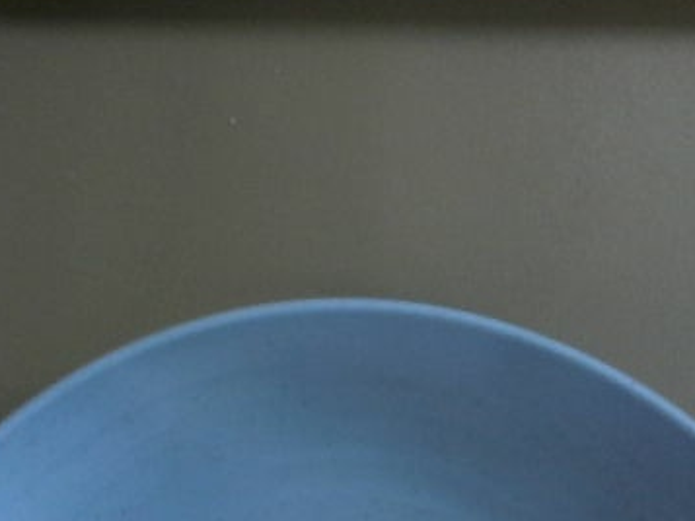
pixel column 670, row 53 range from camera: 27.4 cm
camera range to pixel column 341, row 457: 22.6 cm
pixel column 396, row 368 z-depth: 21.5 cm
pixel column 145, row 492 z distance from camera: 22.1 cm
